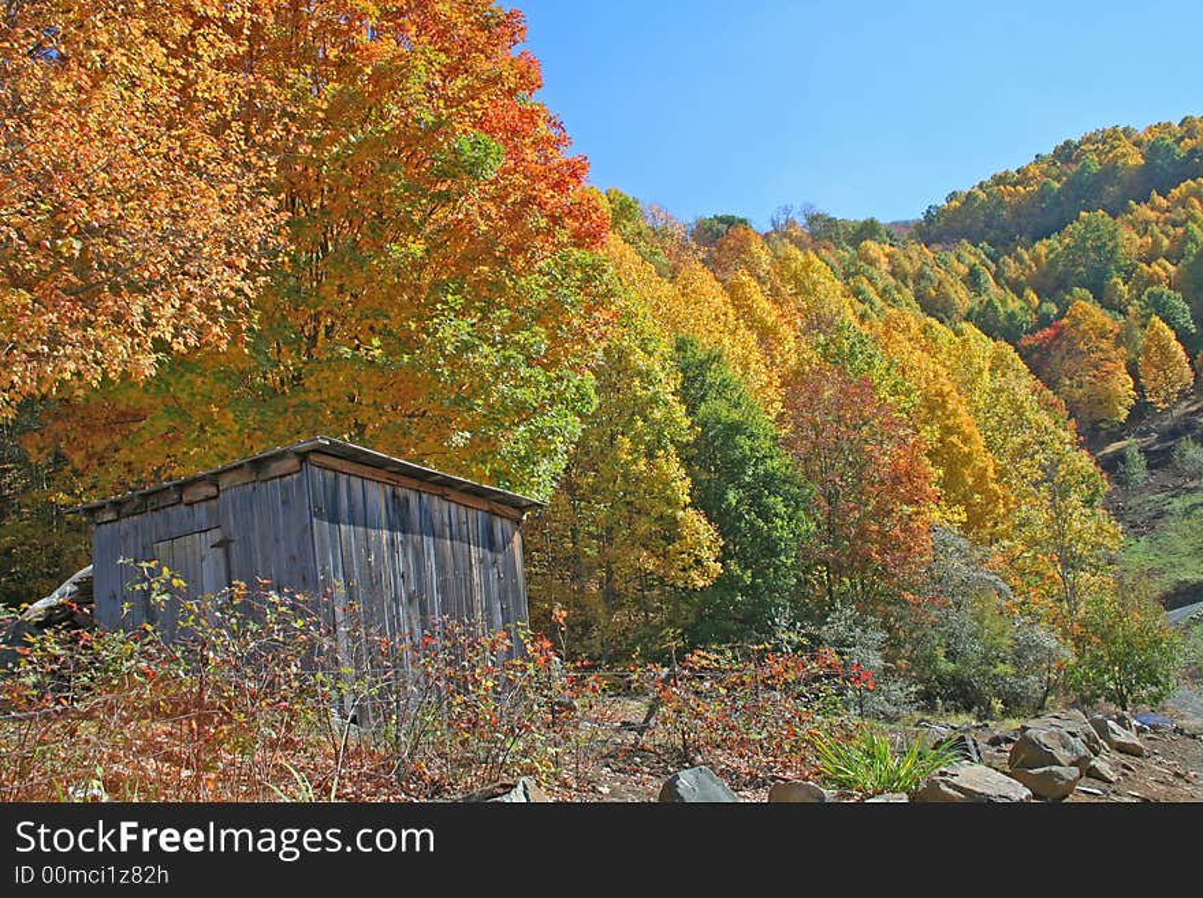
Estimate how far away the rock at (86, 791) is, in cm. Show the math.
Edges: (69, 794), (109, 794)
Actual span ≈ 21.4 cm
Span in pixels = 109 - 69 = 40 px
Focal length ≈ 960 px
Depth = focal length × actual span / span in pixels = 960 × 21.4 / 40 = 513.6 cm
